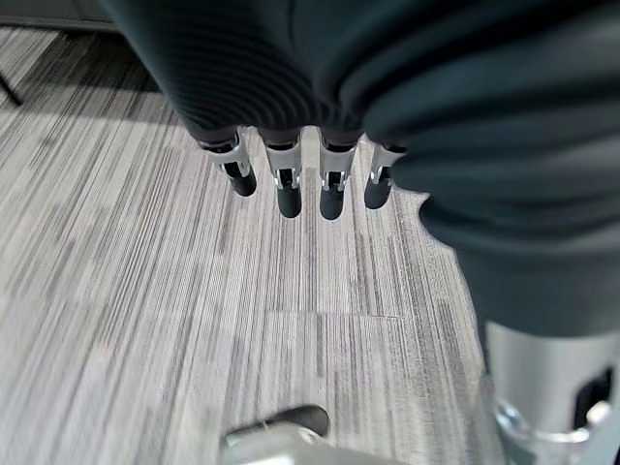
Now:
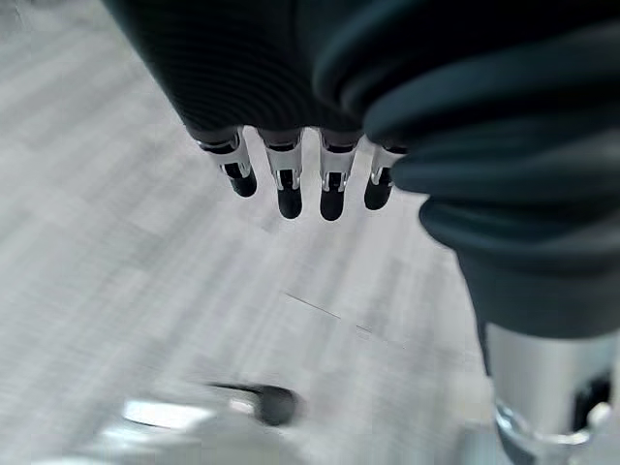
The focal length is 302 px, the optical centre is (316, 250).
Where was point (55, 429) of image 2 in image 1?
out of view
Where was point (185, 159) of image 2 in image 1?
[112, 214]
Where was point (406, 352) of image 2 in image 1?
[401, 320]
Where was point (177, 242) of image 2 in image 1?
[137, 304]
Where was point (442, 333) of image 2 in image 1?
[428, 289]
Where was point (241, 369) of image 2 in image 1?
[247, 405]
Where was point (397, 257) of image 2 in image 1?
[362, 233]
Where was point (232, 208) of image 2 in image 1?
[182, 247]
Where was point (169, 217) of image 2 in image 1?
[118, 281]
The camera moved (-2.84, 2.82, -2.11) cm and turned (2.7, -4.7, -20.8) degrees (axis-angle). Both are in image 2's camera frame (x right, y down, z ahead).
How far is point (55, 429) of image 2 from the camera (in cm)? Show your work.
Match in image 1: out of view, so can't triangulate
Estimated depth ≈ 48.0 cm
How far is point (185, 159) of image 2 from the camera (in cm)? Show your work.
Match in image 1: (112, 214)
Lens distortion: small
Without the rotation = (112, 214) rotated by (-2.7, 4.7, 20.8) degrees = (169, 168)
Parallax in x = 169 - 185 = -16 px
Pixels from centre = 169 - 316 = -147 px
Depth = (focal length × move right - pixels from centre × move ahead) / parallax = (302 × (-2.84) - (-147) × (-2.11)) / (-16) = (-857.68 - 310.17) / (-16) = -1167.85 / (-16) = 73.0 cm
